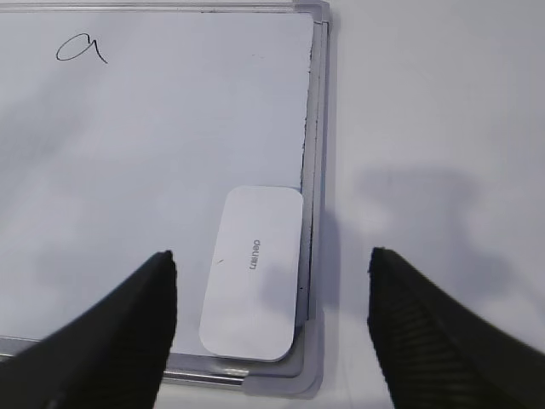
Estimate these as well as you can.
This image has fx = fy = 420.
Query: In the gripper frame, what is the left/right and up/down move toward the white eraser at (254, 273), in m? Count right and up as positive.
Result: -0.009, -0.101
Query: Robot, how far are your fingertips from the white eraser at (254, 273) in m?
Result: 0.174
